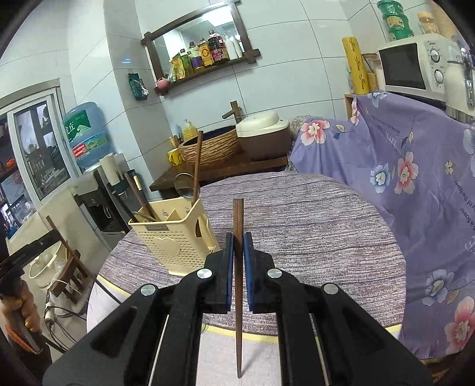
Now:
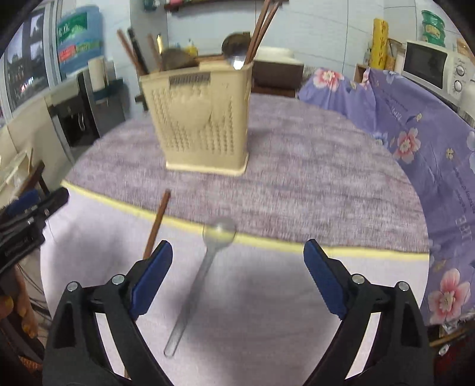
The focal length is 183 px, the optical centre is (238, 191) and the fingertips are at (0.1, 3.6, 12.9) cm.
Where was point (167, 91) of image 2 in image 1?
[148, 233]
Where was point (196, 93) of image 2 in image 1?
[164, 235]
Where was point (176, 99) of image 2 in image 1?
[155, 237]
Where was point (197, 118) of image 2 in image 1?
[172, 248]
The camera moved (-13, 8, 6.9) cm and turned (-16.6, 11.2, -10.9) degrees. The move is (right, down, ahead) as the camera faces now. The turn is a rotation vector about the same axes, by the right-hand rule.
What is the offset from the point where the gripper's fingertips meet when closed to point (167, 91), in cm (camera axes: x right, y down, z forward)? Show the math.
In image 1: (148, 233)
Lens distortion: too large to triangulate
Estimated depth ≈ 18.9 cm
Right of the camera ≈ -8.7 cm
Down from the camera ≈ -12.3 cm
From the fingertips = (right, down, depth) − fingertips = (-8.7, -12.3, 18.9) − (0.1, 3.6, 12.9) = (-8.8, -15.9, 6.0) cm
Would the fingertips close on that exact spot? no
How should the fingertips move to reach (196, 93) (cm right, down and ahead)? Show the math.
In image 1: (164, 235)
Lens distortion: significant, but it mostly cancels in the depth
With the camera's turn undone = (164, 235) rotated by (16.6, -11.2, 10.9) degrees = (117, 163)
Shift in x = 117 − 196 = -79 px
Pixels from centre = 117 − 238 = -121 px
Depth = (focal length × move right − pixels from centre × move ahead) / shift = (183 × (-13) − (-121) × 6.9) / (-79) = (-2379 − (-834.9)) / (-79) = -1544.1 / (-79) = 19.5 cm
Right of the camera ≈ -5.1 cm
Down from the camera ≈ -11.9 cm
From the fingertips = (right, down, depth) − fingertips = (-5.1, -11.9, 19.5) − (0.1, 3.6, 12.9) = (-5.2, -15.5, 6.6) cm
Would the fingertips close on that exact spot? no
